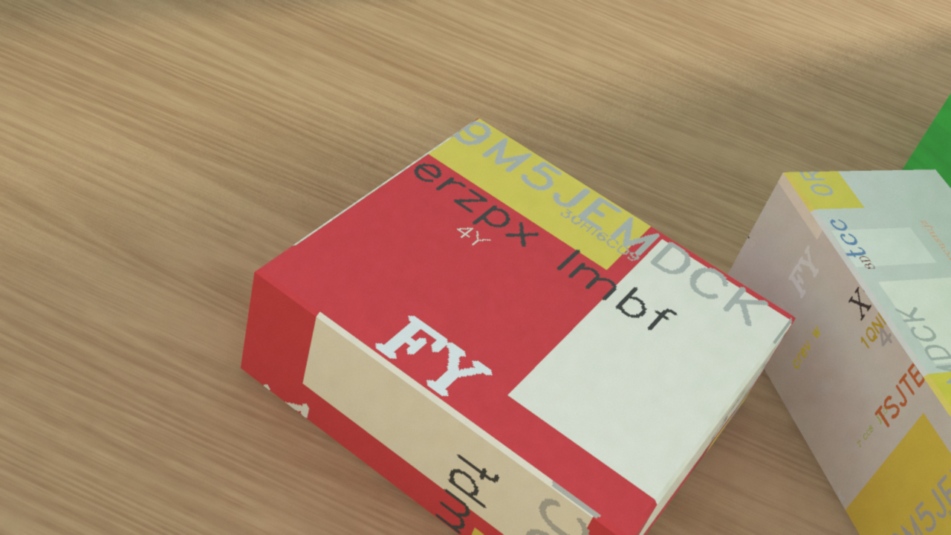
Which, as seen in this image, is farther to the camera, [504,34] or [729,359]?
[504,34]

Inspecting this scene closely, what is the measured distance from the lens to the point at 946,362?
0.226 m

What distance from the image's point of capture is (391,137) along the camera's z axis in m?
0.301

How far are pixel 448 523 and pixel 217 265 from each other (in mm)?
80

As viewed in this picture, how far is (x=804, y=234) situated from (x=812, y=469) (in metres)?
0.052

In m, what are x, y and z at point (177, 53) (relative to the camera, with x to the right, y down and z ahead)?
(-0.079, -0.057, 0.305)

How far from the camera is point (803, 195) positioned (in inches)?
10.05

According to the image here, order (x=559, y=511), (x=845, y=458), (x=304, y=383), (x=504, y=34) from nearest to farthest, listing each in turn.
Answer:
(x=559, y=511) → (x=304, y=383) → (x=845, y=458) → (x=504, y=34)

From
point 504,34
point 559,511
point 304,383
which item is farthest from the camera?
point 504,34

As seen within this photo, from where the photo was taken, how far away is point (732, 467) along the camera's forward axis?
0.248 meters

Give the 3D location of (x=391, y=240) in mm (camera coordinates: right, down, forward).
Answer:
(-17, -5, 230)

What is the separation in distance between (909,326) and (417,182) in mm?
104

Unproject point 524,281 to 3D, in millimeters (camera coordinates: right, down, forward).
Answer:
(10, 3, 230)

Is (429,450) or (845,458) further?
(845,458)

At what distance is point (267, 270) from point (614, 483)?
75 mm

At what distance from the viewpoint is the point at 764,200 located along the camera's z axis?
0.320 meters

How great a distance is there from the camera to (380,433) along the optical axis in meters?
0.218

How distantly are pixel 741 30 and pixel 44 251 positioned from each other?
24.0cm

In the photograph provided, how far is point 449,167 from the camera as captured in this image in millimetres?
250

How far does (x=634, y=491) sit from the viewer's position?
0.654 ft

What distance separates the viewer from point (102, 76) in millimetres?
291

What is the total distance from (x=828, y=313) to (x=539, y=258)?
0.065 m
